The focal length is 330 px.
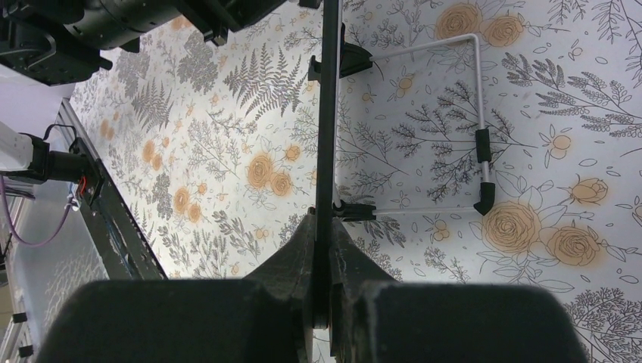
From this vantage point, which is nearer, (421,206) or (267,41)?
(421,206)

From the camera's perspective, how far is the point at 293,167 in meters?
0.38

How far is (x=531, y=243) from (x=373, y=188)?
13.5 cm

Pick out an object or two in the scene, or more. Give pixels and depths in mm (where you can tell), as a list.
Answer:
- flowered tablecloth [227, 151]: 448 mm
- wire stand [481, 113]

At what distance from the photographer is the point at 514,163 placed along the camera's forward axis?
0.25 metres

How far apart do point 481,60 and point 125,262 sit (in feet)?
2.00

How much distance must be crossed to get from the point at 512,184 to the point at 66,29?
0.38 m

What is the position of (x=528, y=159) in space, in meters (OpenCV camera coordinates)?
(0.153, -0.020, 0.244)

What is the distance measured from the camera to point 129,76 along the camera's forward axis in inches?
25.78

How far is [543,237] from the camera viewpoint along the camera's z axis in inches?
9.18

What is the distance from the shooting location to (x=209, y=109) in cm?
48.3

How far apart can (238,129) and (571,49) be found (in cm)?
36.0

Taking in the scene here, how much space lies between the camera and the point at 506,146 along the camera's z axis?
0.25m

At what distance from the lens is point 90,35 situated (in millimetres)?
266

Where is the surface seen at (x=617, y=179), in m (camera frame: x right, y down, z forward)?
(0.193, -0.004, 0.214)

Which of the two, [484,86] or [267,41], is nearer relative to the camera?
[484,86]

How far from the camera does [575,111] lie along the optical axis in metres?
0.23

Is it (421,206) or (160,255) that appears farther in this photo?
(160,255)
